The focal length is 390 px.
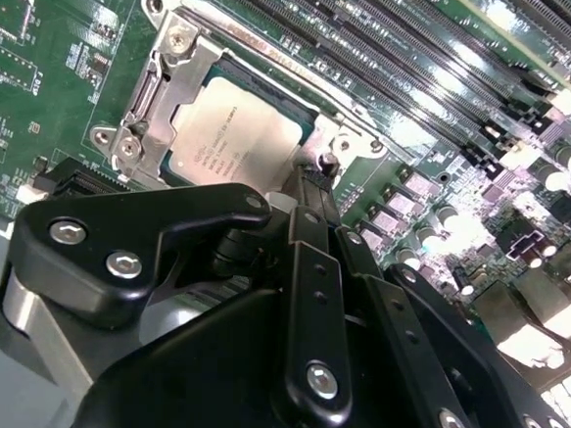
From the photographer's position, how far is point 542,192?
0.526 feet

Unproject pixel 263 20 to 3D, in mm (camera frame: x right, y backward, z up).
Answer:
(-7, -129, 65)

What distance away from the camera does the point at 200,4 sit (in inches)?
5.01

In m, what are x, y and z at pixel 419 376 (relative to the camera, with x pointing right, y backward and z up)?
(0.026, -0.076, -0.032)

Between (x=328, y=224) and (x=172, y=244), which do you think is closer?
(x=172, y=244)

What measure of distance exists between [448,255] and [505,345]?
44 mm

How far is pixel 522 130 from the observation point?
13.5 centimetres

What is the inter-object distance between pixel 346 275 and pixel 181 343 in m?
0.056

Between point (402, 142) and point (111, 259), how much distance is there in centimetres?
11.6

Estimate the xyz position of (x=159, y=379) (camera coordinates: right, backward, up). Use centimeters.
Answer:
(-2.0, -6.0, -2.6)

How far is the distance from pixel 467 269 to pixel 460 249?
13mm

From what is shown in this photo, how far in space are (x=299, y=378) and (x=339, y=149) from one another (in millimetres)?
100

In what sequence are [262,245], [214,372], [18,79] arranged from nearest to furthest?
[214,372] → [262,245] → [18,79]

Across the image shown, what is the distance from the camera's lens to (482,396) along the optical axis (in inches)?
3.61

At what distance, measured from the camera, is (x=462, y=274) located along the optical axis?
17.7cm

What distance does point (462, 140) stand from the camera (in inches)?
5.81

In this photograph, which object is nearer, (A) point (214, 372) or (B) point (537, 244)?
(A) point (214, 372)

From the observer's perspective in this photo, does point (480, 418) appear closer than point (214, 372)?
No

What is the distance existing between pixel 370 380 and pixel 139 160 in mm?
119

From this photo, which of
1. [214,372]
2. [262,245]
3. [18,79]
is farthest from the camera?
[18,79]

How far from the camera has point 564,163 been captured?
0.147 metres

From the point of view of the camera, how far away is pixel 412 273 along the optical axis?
0.126 meters

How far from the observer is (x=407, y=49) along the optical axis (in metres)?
0.132
